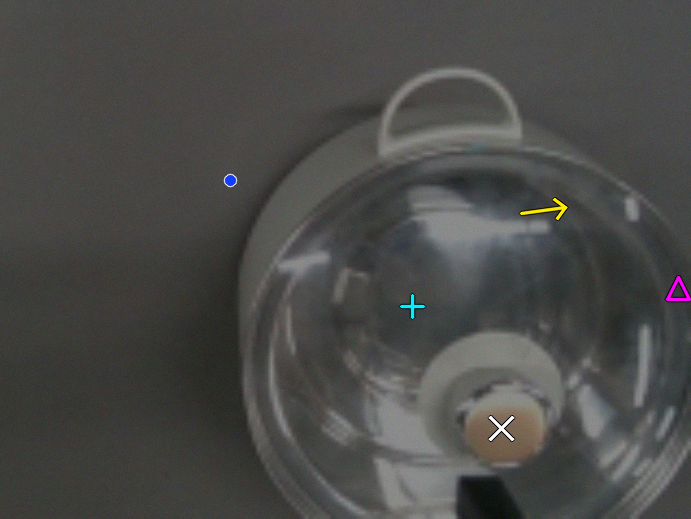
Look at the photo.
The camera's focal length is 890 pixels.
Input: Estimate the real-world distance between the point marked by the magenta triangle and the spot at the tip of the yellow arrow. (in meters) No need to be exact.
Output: 0.07m.
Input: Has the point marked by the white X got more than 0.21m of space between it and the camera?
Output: Yes.
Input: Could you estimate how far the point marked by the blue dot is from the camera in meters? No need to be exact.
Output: 0.56m.
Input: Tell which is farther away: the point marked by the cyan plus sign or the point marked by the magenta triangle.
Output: The point marked by the cyan plus sign.
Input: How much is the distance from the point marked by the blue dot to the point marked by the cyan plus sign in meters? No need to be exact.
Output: 0.14m.
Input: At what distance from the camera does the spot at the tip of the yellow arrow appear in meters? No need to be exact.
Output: 0.49m.
